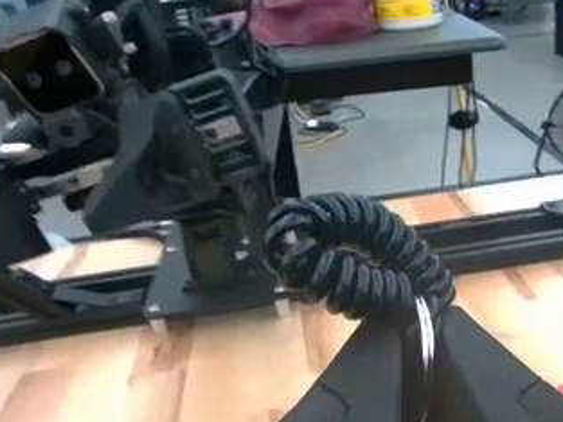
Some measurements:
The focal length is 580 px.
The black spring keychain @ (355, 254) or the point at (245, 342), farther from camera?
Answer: The point at (245, 342).
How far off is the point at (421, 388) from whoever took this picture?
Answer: 3.5 inches.
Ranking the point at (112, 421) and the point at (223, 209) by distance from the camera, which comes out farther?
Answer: The point at (223, 209).
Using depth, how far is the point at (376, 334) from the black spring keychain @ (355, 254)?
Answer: 0.7 inches.
